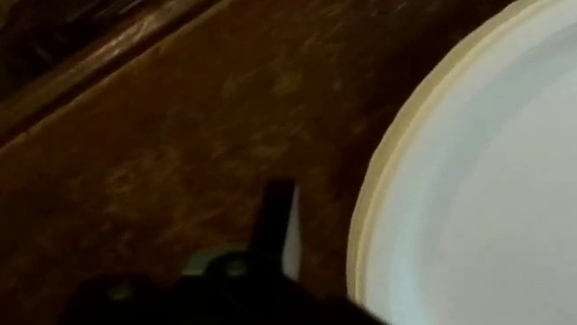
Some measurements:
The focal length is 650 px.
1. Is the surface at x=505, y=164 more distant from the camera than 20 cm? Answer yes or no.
yes
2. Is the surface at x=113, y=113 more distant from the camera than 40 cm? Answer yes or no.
no
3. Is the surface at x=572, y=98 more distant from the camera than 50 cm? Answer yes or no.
no
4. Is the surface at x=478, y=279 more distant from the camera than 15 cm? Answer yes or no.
yes
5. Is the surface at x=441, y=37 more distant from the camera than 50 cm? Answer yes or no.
no
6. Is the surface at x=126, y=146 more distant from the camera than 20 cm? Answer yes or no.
yes
